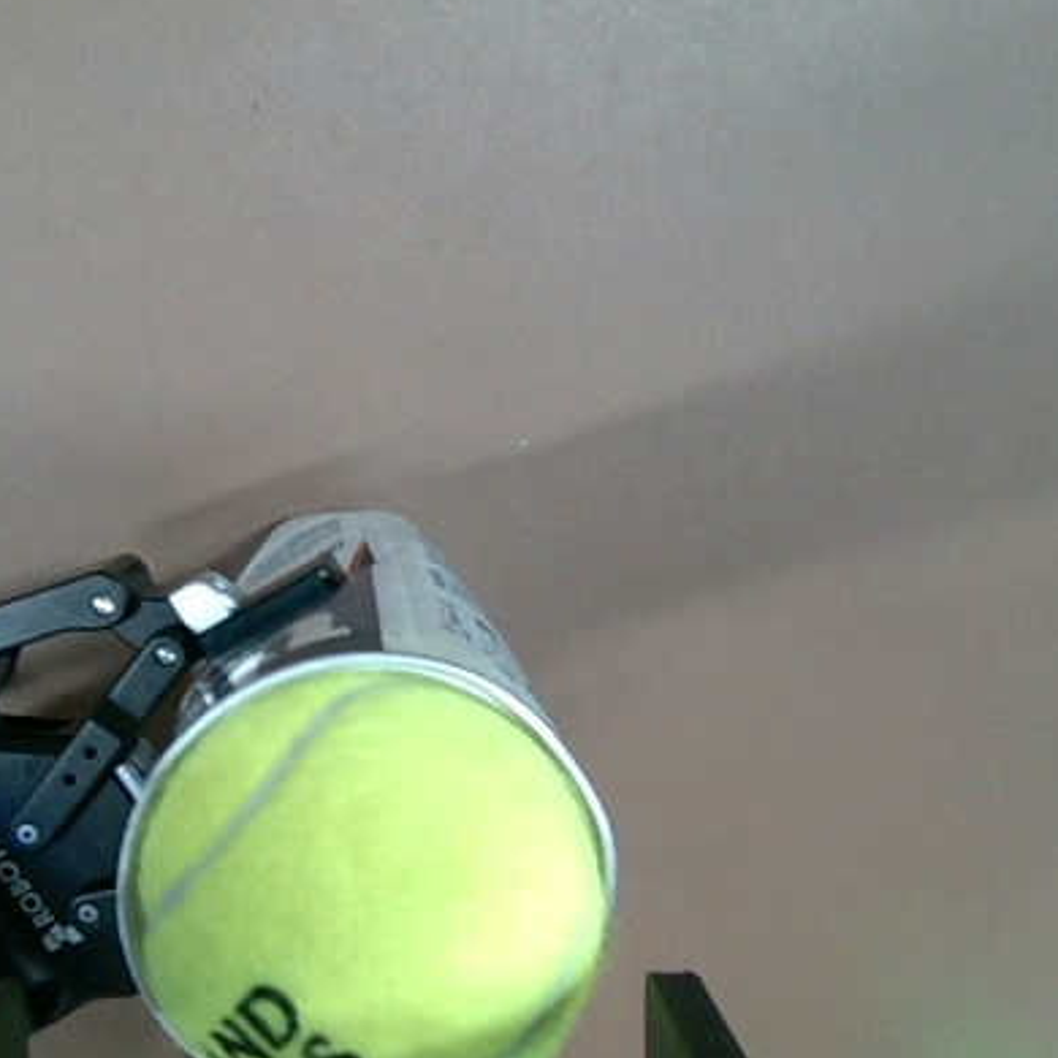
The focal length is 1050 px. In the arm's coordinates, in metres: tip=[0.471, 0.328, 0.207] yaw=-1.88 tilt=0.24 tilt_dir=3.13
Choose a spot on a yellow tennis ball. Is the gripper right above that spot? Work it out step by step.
Yellow tennis ball: at (362, 893)
Going straight down, the gripper lands at: (338, 984)
Gap right in the image ≈ 0.005 m
Gap up in the image ≈ 0.014 m
Image right, in the arm's axes = (cos(yaw), sin(yaw)) = (cos(-1.88), sin(-1.88)) = (-0.304, -0.953)
Image up, in the arm's axes = (-sin(yaw), cos(yaw)) = (0.953, -0.304)
Move = gap right × image right + gap up × image up = 0.005 × (-0.304, -0.953) + 0.014 × (0.953, -0.304) = (0.012, -0.009) m
Goal = tip + move = (0.471, 0.328) + (0.012, -0.009) = (0.483, 0.319) m
Distance to move = √(0.012² + (-0.009)²) = 0.015 m
Lined up (within 0.02 m)? 0.015 < 0.02, so yes
